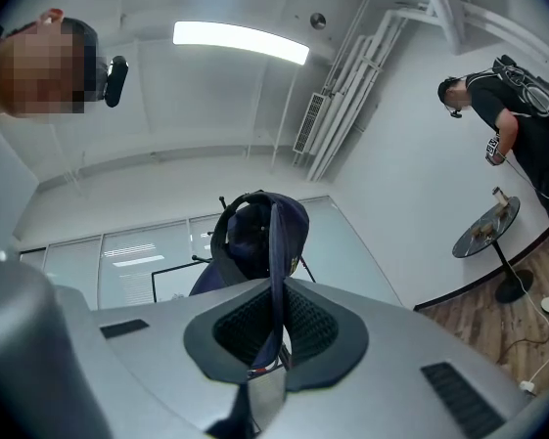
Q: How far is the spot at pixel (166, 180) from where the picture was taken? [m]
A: Somewhere near 1.93 m.
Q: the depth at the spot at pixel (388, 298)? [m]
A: Roughly 1.63 m from the viewpoint.
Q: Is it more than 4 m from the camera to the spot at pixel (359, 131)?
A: No
